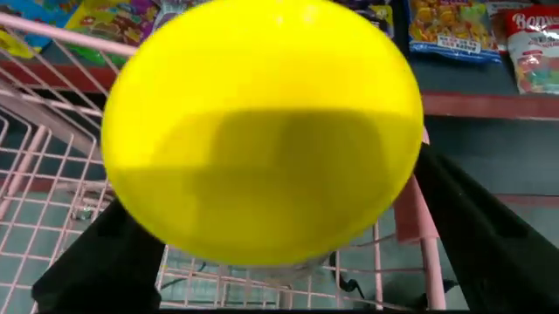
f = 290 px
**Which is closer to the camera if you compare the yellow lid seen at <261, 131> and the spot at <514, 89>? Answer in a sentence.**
Weighing the yellow lid seen at <261, 131> against the spot at <514, 89> for camera distance, the nearer is the yellow lid seen at <261, 131>.

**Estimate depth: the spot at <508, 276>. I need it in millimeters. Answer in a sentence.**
The camera sees the spot at <508, 276> at a depth of 72 mm.

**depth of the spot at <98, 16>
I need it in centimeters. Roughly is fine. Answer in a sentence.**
The spot at <98, 16> lies at roughly 41 cm from the camera.

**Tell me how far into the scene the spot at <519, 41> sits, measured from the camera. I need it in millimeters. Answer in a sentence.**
Relative to the camera, the spot at <519, 41> sits at a depth of 484 mm.

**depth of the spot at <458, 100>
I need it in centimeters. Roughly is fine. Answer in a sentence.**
The camera is separated from the spot at <458, 100> by 46 cm.

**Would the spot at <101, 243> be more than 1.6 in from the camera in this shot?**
Yes

